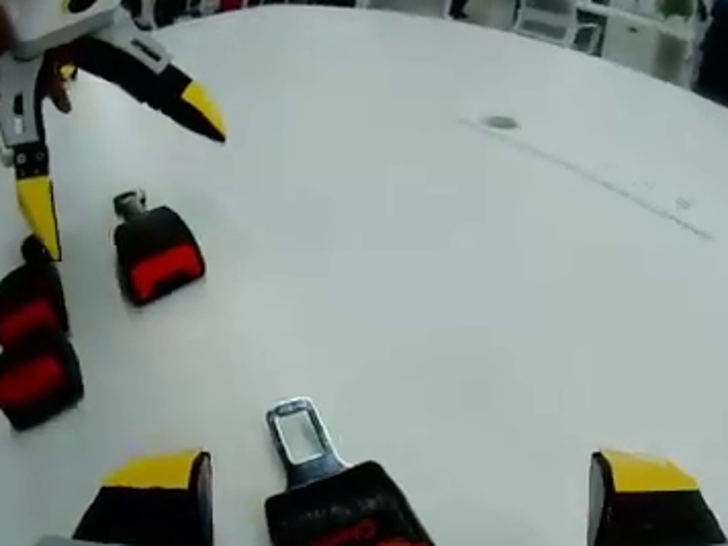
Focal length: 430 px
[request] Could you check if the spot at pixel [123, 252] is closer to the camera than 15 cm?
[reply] Nope
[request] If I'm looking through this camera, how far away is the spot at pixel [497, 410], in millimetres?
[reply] Roughly 203 mm from the viewpoint.
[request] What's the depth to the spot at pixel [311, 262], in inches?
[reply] It's 11.6 in away.
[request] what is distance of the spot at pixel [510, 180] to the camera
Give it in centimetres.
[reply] 39.3 cm from the camera.
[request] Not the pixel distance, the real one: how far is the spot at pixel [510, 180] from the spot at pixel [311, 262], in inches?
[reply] I get 8.6 in.
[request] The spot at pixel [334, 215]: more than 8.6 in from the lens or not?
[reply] Yep
